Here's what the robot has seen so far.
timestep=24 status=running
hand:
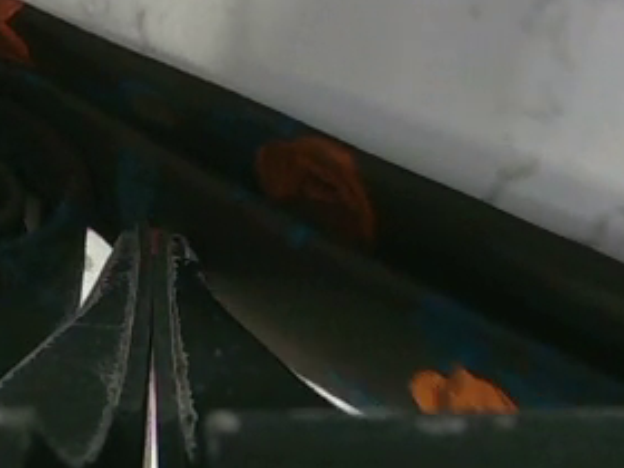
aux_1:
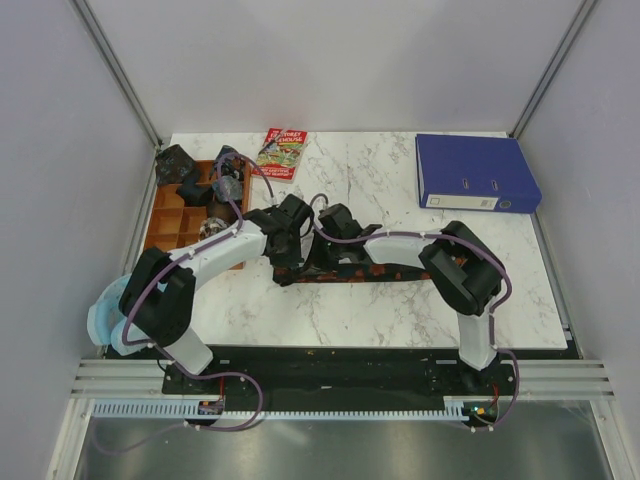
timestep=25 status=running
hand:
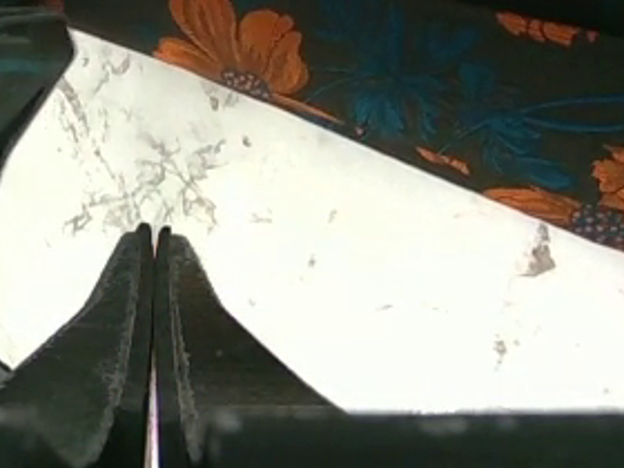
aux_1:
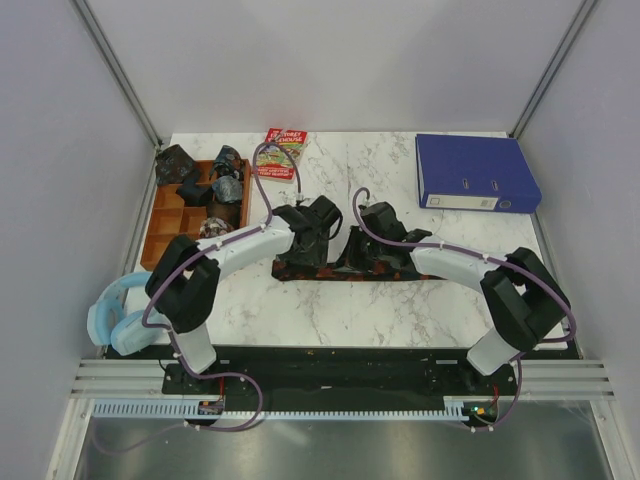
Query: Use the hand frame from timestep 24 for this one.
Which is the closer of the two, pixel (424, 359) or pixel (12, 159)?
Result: The nearer one is pixel (424, 359).
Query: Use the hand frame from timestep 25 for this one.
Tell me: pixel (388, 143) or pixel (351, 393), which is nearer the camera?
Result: The nearer one is pixel (388, 143).
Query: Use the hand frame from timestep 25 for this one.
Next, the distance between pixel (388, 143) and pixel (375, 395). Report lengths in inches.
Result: Around 3.3 in.
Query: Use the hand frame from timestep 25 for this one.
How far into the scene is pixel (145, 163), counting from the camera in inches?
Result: Looks like 9.6 in.
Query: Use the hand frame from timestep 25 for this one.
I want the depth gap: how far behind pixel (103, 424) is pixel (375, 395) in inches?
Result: Roughly 6.4 in farther from the camera.
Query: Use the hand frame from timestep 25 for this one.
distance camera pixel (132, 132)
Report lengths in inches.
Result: It's roughly 9.5 in from the lens.
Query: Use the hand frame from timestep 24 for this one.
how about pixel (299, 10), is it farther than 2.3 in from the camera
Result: yes
